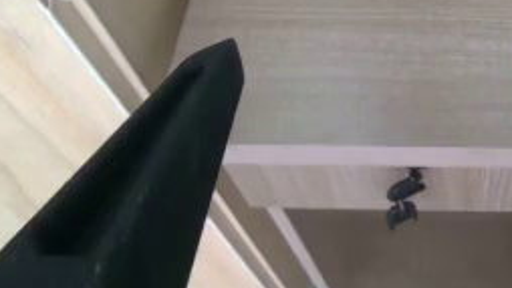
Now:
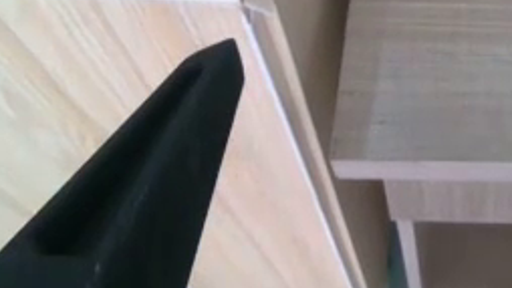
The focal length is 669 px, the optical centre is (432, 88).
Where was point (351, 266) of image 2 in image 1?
[249, 256]
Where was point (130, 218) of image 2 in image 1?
on the gripper
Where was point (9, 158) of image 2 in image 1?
out of view
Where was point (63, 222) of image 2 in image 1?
on the gripper
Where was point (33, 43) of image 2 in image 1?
out of view
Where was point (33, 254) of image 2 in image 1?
on the gripper
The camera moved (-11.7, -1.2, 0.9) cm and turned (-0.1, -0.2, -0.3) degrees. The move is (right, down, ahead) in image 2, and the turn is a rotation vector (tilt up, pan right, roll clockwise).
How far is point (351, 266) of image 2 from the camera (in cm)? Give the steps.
Match in image 1: (249, 256)
Lens distortion: small
Without the rotation = (249, 256) rotated by (0.1, 0.2, 0.3) degrees = (251, 254)
Shift in x = 251 − 351 = -100 px
Pixels from centre = 251 − 432 = -181 px
Depth = (focal length × move right − pixels from centre × move ahead) ÷ shift = (669 × (-11.7) − (-181) × 0.9) ÷ (-100) = (-7827.3 − (-162.9)) ÷ (-100) = -7664.4 ÷ (-100) = 76.6 cm
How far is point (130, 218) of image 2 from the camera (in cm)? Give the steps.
Match in image 1: it moves with the camera, so can't triangulate
Estimated depth ≈ 8.7 cm
